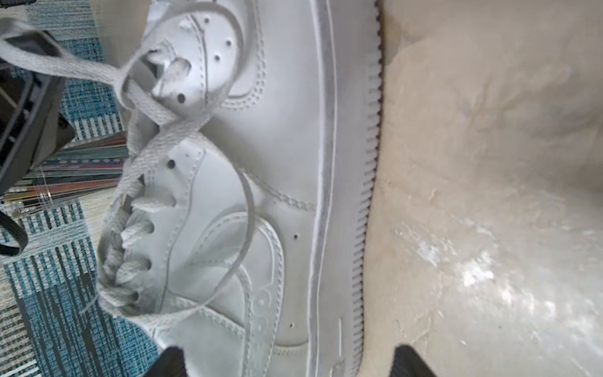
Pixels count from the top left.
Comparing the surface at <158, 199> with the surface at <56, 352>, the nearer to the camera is the surface at <158, 199>.
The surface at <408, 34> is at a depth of 12.8 centimetres.
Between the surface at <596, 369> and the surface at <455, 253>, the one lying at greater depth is the surface at <455, 253>.
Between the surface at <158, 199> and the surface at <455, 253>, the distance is 11.9 centimetres.
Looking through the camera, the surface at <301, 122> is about 13.6 centimetres away.
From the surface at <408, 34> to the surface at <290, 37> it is 4.2 centimetres.
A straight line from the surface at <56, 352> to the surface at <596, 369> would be 87.0 centimetres long.
